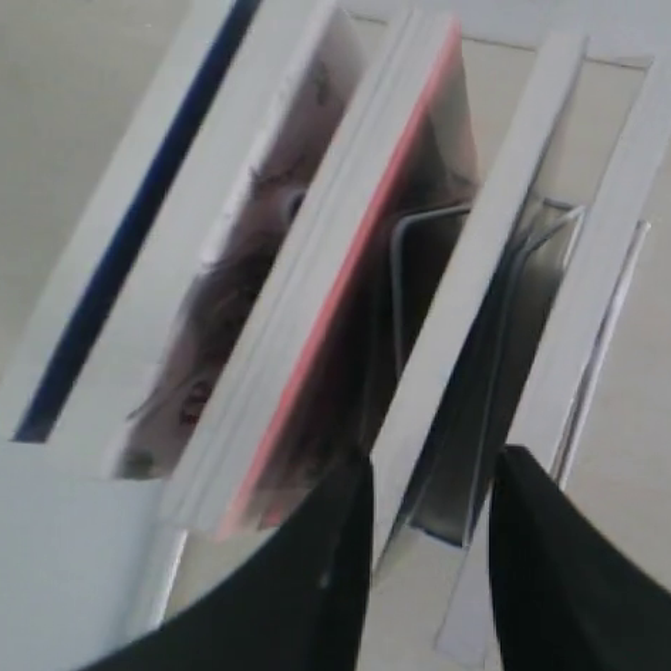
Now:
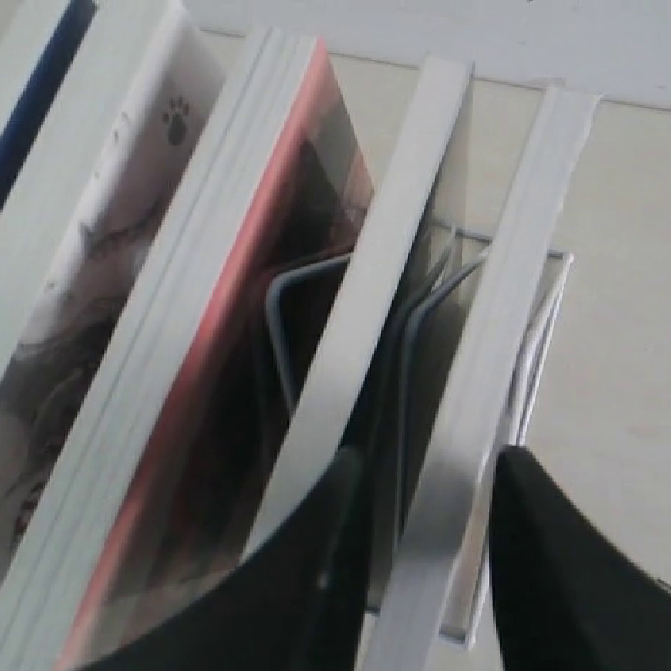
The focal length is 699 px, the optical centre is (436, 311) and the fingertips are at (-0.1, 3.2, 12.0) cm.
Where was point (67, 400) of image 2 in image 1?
[227, 314]
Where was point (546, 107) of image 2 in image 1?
[648, 84]
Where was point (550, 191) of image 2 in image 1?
[645, 163]
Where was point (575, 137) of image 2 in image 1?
out of view
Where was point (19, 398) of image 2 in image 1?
[196, 307]
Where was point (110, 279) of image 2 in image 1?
[265, 216]
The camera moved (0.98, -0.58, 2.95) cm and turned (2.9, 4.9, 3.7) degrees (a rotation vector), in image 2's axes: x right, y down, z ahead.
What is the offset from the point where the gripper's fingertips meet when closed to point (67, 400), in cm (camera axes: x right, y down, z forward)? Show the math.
In image 1: (227, 314)
Lens distortion: small
With the camera's turn undone = (227, 314) rotated by (-2.9, -4.9, -3.7) degrees = (161, 366)
Parallax in x = 161 − 67 = 94 px
Pixels from centre = 161 − 436 = -275 px
Depth = (focal length × move right − pixels from centre × move ahead) ÷ parallax = (699 × 0.98 − (-275) × 2.95) ÷ 94 = (685.02 − (-811.25)) ÷ 94 = 1496.27 ÷ 94 = 15.9 cm
Right of the camera = (x − centre x) × depth ÷ focal length = (67 − 436) × 15.9 ÷ 699 = -8.4 cm
Down from the camera = (y − centre y) × depth ÷ focal length = (400 − 311) × 15.9 ÷ 699 = 2.0 cm
Offset = (right, down, depth) − fingertips = (-8.4, 2.0, 15.9) − (-0.1, 3.2, 12.0) = (-8.3, -1.2, 3.9) cm
Is that point where the fingertips would close? no
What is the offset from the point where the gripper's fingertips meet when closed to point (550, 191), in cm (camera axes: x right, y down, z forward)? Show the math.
In image 1: (645, 163)
Lens distortion: small, but the point shifts too little to triangulate reliably
Depth ≈ 14.3 cm
Right of the camera = (x − centre x) × depth ÷ focal length = (550 − 436) × 14.3 ÷ 699 = 2.3 cm
Down from the camera = (y − centre y) × depth ÷ focal length = (191 − 311) × 14.3 ÷ 699 = -2.5 cm
Offset = (right, down, depth) − fingertips = (2.3, -2.5, 14.3) − (-0.1, 3.2, 12.0) = (2.4, -5.7, 2.3) cm
Is that point where the fingertips would close? no
